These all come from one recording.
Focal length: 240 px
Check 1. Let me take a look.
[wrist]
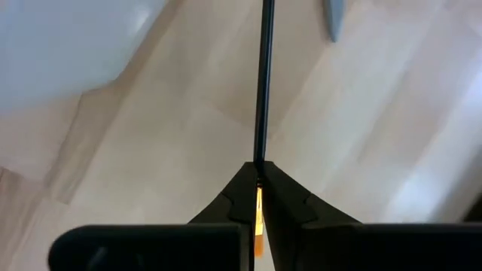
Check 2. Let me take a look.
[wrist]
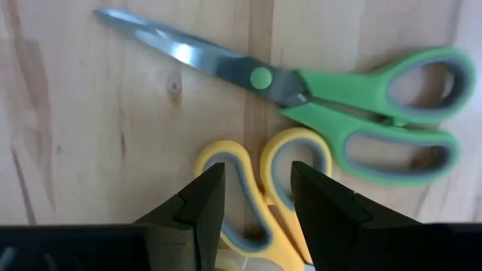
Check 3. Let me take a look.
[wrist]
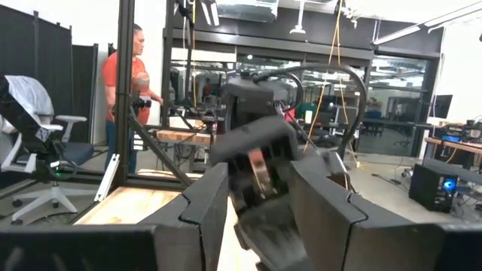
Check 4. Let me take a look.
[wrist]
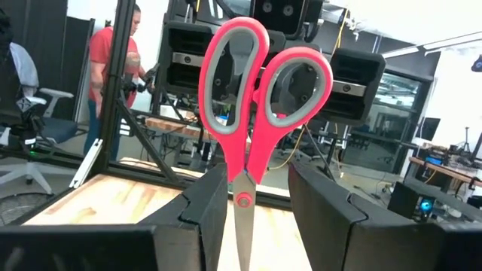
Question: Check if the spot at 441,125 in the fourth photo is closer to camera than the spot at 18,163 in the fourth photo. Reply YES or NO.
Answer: NO

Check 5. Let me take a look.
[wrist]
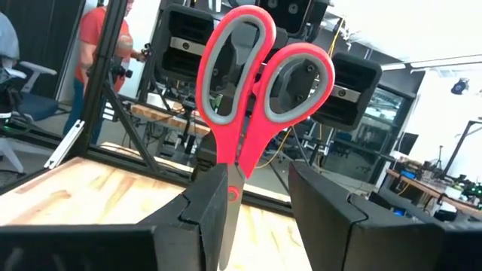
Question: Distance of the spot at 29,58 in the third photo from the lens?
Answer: It's roughly 237.7 cm from the lens.

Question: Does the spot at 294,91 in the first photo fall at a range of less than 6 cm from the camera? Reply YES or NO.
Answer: NO

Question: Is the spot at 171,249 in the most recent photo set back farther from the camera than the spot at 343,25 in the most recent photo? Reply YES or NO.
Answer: NO

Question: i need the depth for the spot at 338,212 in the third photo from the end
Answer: The depth is 6.4 cm.

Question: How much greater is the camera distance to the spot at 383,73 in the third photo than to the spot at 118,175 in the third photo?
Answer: About 407.7 cm further away.

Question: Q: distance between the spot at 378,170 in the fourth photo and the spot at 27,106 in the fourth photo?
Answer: 580.8 cm or so.

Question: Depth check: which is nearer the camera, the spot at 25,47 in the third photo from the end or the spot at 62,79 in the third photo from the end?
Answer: Closer: the spot at 25,47 in the third photo from the end

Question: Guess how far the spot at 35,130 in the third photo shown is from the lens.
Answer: Maybe 75.9 cm.

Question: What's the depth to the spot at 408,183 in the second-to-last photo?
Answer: Somewhere near 326.9 cm.

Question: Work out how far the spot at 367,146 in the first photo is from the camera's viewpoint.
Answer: About 15.1 cm from the camera.

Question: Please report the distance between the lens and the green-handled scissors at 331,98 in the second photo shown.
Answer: I'd estimate 12.1 cm.

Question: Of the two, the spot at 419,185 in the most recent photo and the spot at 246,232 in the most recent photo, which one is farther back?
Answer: The spot at 419,185 in the most recent photo lies farther out.

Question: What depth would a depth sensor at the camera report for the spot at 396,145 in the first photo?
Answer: 15.4 cm or so.

